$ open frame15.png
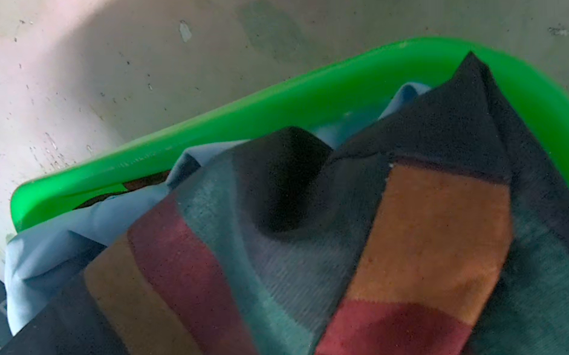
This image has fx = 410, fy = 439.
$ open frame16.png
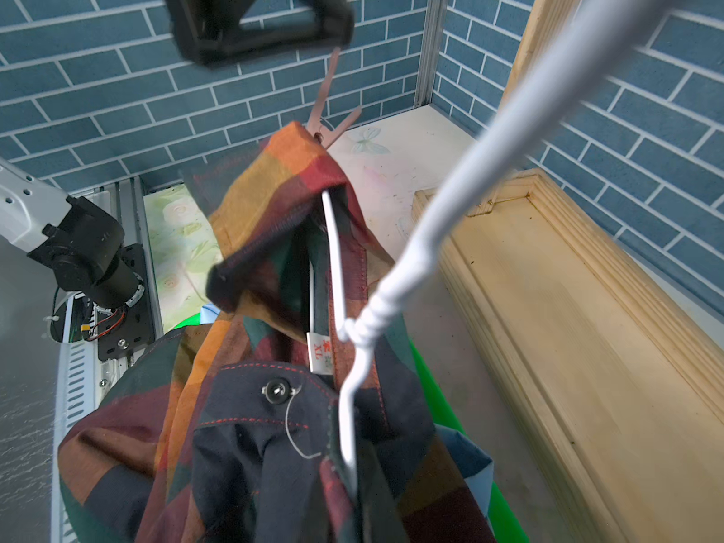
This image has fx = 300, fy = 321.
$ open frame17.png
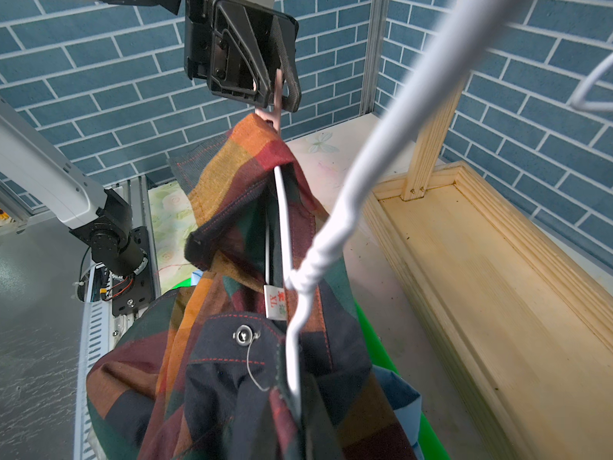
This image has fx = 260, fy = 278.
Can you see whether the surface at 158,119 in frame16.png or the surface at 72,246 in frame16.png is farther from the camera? surface at 158,119 in frame16.png
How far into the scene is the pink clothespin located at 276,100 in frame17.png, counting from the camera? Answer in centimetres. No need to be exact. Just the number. 21
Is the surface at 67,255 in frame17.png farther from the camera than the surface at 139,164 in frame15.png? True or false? True.
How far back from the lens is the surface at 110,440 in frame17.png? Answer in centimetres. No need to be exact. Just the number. 21
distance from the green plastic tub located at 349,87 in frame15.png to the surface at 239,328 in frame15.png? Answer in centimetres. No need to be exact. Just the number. 9
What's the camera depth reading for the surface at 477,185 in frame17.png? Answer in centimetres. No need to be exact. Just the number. 55
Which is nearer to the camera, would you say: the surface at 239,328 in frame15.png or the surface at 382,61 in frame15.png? surface at 239,328 in frame15.png
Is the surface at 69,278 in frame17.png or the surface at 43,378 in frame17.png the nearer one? surface at 43,378 in frame17.png
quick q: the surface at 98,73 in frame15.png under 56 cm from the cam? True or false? True.
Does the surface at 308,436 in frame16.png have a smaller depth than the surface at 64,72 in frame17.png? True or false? True.
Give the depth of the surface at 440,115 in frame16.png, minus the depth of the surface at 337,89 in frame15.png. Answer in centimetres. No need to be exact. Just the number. 62
